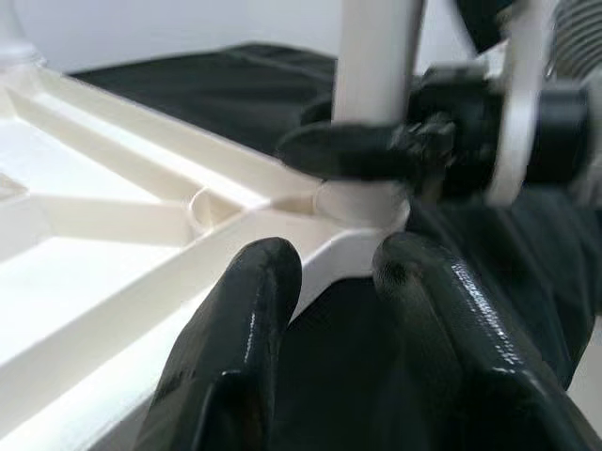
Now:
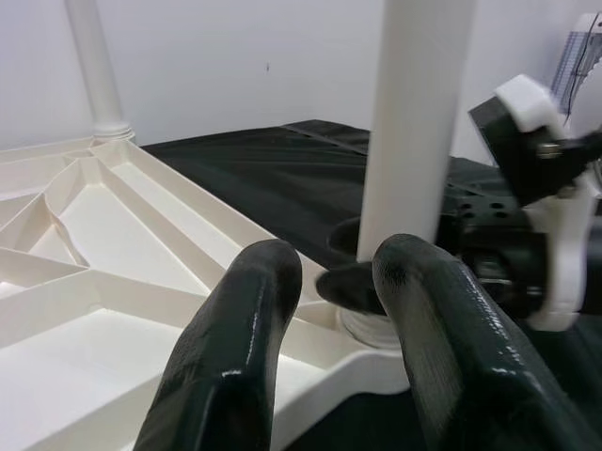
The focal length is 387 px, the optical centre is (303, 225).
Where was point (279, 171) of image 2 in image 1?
[217, 95]
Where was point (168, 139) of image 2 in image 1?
[89, 67]
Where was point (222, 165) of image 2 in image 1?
[154, 92]
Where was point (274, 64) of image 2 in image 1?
out of view
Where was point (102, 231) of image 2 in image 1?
[22, 166]
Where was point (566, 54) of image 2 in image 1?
out of view
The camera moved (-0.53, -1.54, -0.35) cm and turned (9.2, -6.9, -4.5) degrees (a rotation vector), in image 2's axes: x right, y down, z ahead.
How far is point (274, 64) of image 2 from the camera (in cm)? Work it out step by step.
In image 1: out of view, so can't triangulate
Depth by eye ≈ 65.1 cm
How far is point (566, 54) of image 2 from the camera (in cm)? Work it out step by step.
In image 1: out of view, so can't triangulate
Depth by eye ≈ 100.8 cm
